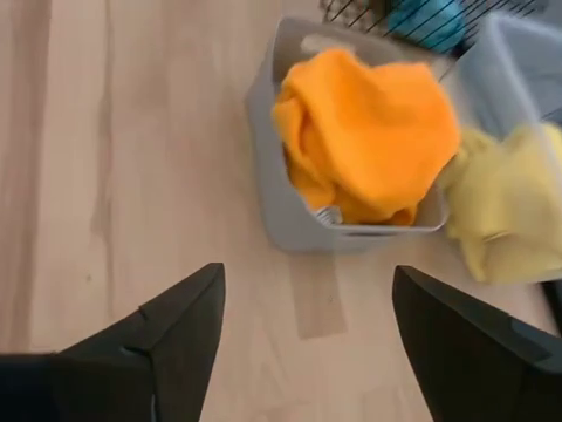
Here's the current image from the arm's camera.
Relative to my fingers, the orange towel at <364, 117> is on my right.
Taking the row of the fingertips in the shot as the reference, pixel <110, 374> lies below it.
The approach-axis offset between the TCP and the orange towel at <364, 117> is 0.194 m.
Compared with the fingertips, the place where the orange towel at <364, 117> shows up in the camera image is higher.
